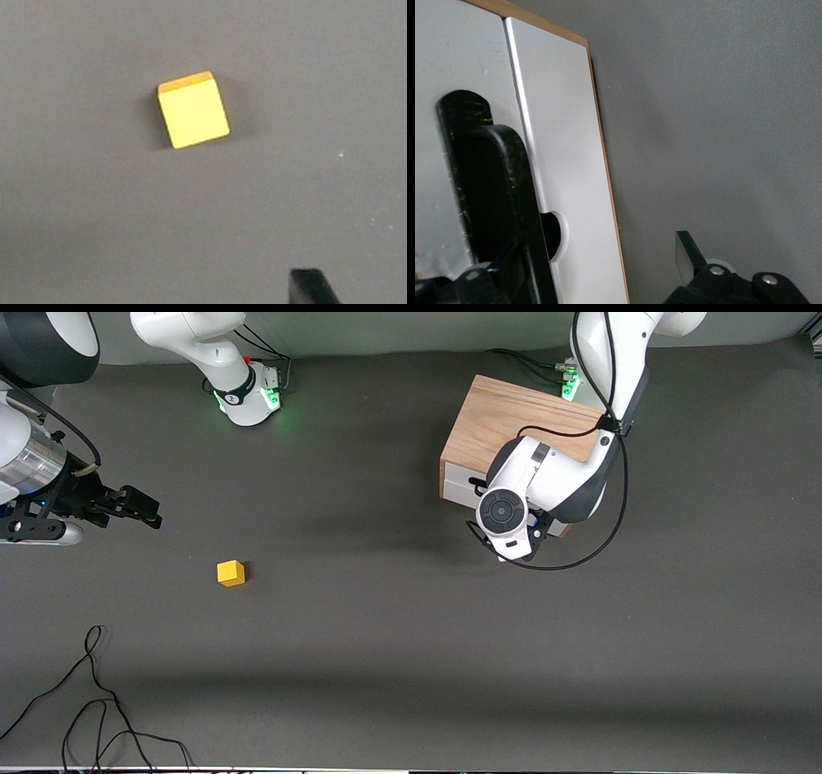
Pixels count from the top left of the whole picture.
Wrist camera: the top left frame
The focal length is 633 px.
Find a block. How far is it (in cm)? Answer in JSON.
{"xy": [191, 113], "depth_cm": 54.1}
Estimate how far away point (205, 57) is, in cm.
58.5
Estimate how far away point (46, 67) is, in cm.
58.9
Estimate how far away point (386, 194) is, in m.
0.598
